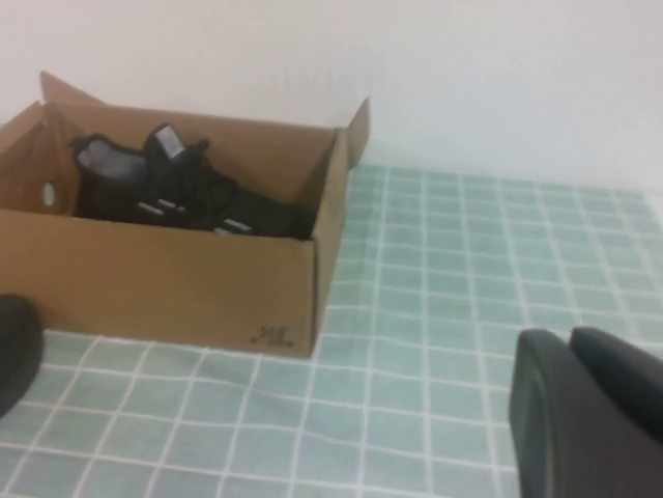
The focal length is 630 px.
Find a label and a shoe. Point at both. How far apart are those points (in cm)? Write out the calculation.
Label: pixel (167, 135), depth ~ 62.9 cm
Shoe: pixel (164, 184), depth ~ 62.6 cm
Difference across the image ~ 4.9 cm
Depth difference = 62.9 - 62.6 = 0.3 cm
Distance = sqrt(difference across the image**2 + depth difference**2) = sqrt(4.9**2 + 0.3**2) = 4.9 cm
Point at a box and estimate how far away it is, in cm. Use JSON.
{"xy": [95, 277], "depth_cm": 49.4}
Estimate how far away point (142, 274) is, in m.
0.486
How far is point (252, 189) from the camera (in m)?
0.677
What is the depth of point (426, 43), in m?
0.706
